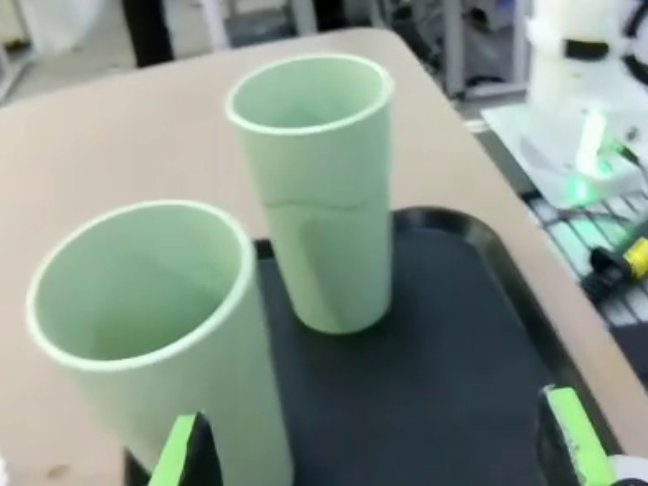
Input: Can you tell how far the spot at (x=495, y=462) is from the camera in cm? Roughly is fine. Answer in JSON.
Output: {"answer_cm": 30}
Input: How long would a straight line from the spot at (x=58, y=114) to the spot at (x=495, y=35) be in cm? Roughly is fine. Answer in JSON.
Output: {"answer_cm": 254}
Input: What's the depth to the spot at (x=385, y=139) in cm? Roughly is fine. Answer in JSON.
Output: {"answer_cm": 30}
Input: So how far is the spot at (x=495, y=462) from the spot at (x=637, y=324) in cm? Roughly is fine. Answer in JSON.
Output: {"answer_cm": 29}
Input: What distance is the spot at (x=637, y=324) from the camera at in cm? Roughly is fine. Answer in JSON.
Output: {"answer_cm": 51}
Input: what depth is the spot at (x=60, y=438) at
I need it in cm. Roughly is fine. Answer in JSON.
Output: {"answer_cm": 35}
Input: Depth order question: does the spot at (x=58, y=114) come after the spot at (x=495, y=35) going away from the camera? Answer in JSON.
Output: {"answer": false}
